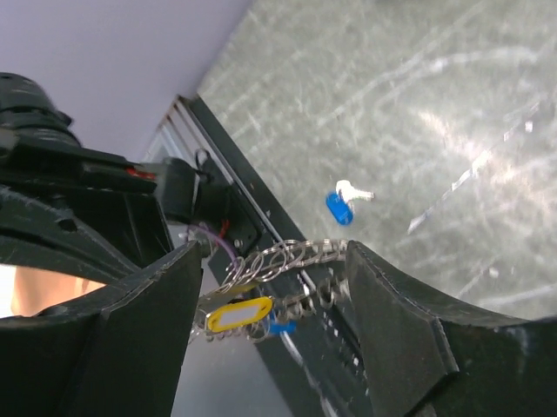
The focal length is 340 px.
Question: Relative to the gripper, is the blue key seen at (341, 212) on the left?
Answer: No

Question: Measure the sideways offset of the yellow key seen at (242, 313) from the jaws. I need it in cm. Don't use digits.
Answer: Left: two centimetres

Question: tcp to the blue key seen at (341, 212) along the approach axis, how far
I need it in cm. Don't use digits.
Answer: Nineteen centimetres

